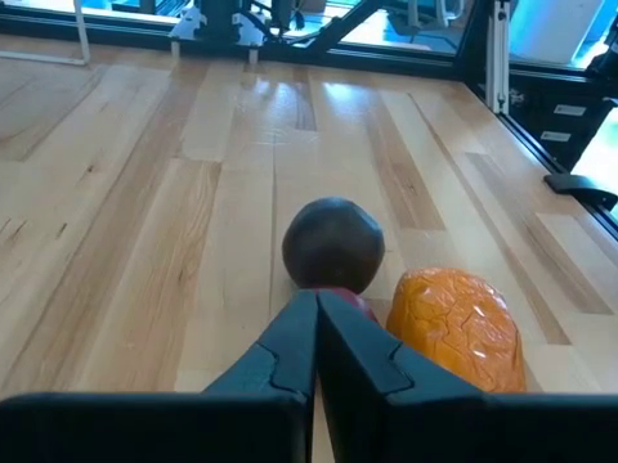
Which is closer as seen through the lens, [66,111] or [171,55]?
[66,111]

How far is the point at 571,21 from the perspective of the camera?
11.091ft

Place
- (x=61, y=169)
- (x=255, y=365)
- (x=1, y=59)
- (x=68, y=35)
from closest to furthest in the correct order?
(x=255, y=365) < (x=61, y=169) < (x=1, y=59) < (x=68, y=35)

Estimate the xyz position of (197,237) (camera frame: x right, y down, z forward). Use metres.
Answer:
(-0.075, 0.004, 0.275)

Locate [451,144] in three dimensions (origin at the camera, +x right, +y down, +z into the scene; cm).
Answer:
(14.8, -9.1, 44.7)

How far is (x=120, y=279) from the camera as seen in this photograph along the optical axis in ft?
0.77

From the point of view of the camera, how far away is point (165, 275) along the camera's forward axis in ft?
0.80

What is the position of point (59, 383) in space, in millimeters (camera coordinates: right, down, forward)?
(-114, 70, 182)

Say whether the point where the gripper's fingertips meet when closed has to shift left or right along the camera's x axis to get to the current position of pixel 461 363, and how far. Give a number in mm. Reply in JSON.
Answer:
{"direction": "right", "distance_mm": 56}

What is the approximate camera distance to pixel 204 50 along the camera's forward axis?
56.8 cm

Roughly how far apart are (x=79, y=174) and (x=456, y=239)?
0.29m

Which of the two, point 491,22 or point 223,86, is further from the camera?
point 491,22

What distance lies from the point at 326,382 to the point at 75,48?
1.997ft

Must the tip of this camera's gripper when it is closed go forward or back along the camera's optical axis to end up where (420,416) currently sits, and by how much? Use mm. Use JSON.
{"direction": "back", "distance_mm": 62}

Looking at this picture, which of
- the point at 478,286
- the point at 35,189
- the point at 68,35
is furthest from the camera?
the point at 68,35

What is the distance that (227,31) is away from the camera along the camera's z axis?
1.861 feet

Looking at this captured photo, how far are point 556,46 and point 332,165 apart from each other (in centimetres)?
393.9

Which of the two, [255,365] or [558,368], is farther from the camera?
[558,368]

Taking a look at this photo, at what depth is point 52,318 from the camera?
20.8cm

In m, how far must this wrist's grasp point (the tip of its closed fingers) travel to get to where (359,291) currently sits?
0.13

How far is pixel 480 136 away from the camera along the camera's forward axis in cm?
47.3

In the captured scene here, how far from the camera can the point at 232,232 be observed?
28.4 centimetres

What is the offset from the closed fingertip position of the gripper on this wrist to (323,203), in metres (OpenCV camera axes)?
(0.005, -0.036, 0.125)

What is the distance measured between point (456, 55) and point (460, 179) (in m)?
0.31

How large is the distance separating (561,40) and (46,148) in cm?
409.9

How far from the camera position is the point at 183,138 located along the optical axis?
380 mm

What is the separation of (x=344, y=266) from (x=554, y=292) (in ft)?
0.52
